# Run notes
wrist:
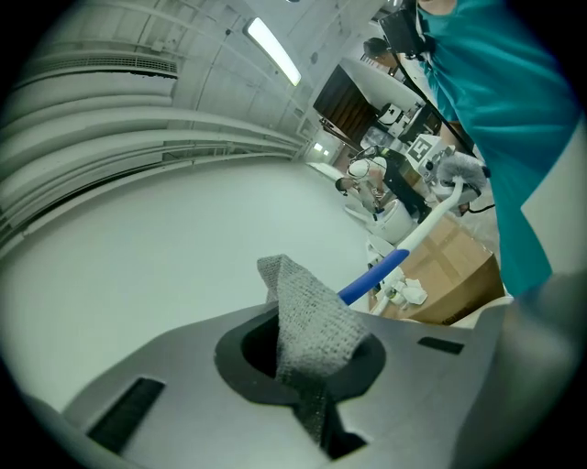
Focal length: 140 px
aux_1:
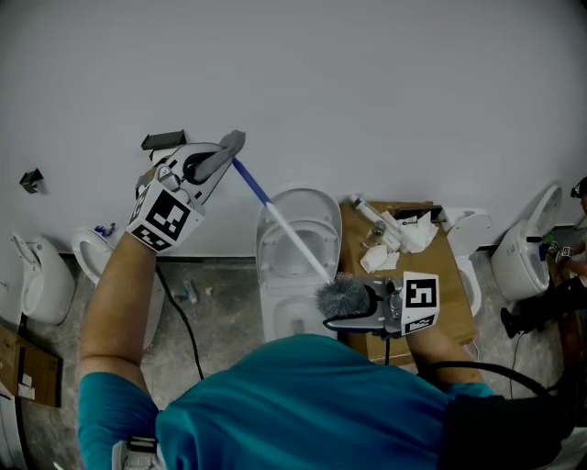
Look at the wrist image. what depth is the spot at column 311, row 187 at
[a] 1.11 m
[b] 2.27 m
[b]
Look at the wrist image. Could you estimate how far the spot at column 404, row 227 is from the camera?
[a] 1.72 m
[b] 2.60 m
[a]
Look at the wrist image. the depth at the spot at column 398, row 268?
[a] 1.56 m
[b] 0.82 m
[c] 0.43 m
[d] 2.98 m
[b]
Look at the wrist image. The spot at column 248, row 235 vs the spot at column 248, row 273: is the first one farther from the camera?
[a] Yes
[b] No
[a]
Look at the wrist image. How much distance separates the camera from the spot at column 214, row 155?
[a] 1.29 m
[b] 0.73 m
[a]
